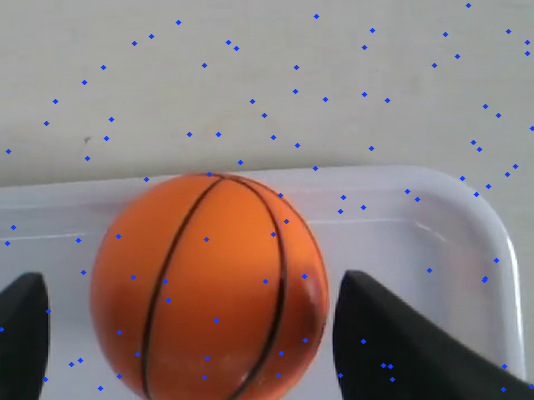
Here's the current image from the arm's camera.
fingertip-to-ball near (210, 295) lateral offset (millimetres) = right 4
